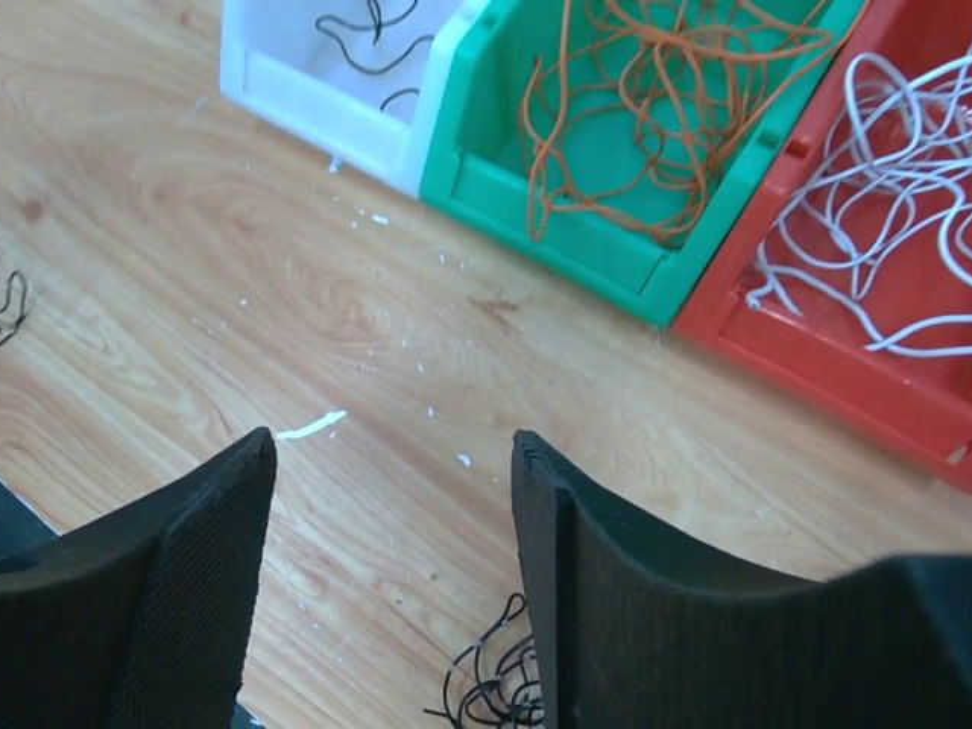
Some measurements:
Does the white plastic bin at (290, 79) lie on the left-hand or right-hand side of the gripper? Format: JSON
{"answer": "left"}
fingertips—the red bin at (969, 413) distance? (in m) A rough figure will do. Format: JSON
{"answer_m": 0.20}
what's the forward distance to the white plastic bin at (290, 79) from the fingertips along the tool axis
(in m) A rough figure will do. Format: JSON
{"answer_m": 0.21}
